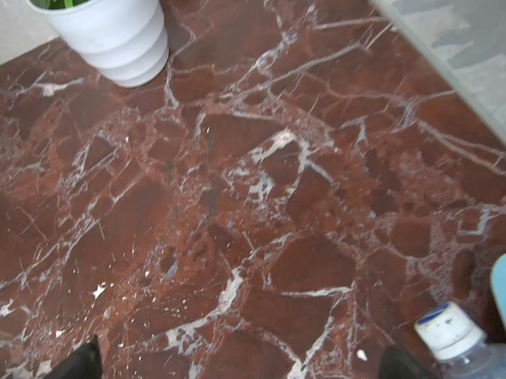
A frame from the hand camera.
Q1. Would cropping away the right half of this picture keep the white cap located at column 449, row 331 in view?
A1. no

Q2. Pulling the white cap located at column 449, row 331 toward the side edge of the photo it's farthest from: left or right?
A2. left

